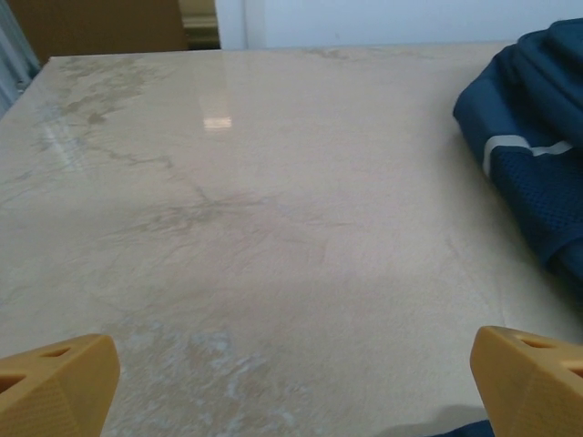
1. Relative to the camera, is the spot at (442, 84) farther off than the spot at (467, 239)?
yes
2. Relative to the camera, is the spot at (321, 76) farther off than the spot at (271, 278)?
yes
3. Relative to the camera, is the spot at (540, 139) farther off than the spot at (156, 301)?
yes
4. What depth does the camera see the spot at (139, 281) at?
21.3 centimeters
